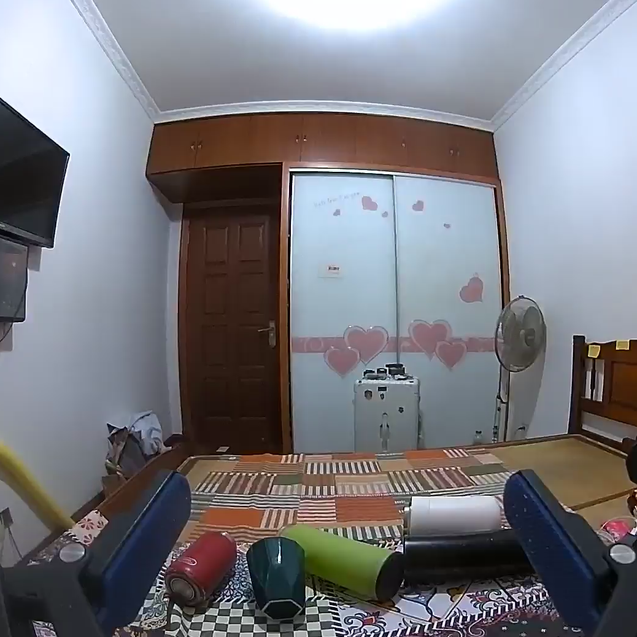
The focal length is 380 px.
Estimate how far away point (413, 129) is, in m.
2.338
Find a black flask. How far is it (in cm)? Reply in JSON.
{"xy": [460, 557], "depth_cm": 40.5}
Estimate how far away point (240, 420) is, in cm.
293.2
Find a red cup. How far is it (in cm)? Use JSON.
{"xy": [200, 566], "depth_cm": 37.6}
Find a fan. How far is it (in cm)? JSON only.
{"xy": [518, 338], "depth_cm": 196.1}
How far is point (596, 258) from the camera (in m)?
1.523
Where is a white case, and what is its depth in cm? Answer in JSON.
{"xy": [386, 412], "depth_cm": 206.6}
